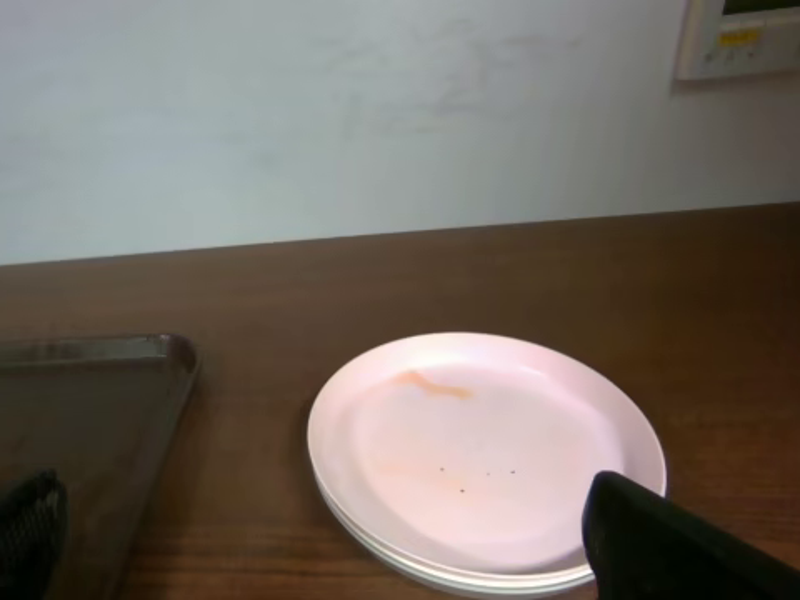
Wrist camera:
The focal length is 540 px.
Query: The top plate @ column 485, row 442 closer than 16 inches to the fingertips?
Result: Yep.
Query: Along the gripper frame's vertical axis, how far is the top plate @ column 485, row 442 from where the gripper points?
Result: Down by 5.3 inches.
